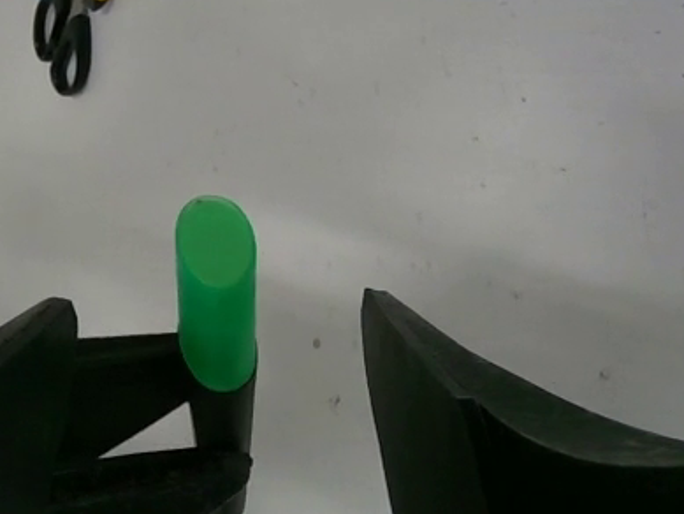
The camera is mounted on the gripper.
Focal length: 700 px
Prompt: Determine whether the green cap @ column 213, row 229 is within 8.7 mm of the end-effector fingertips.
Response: No

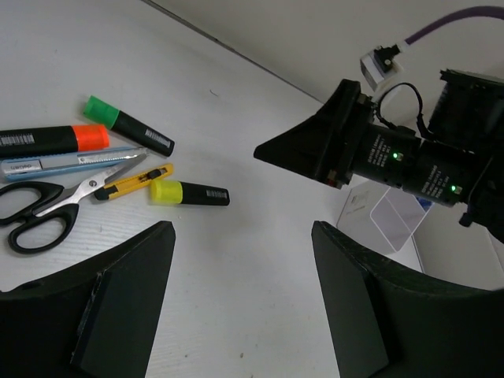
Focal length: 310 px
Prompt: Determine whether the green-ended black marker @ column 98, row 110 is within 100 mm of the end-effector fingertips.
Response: No

